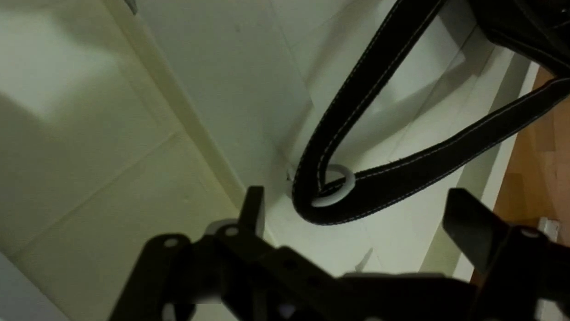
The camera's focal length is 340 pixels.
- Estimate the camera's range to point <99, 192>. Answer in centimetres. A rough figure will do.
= 17
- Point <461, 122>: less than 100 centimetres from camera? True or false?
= true
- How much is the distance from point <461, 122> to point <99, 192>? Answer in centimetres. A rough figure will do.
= 56
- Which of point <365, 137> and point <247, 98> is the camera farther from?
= point <365, 137>
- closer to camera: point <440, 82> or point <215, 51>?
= point <215, 51>
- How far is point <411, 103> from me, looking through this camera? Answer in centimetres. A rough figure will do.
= 42
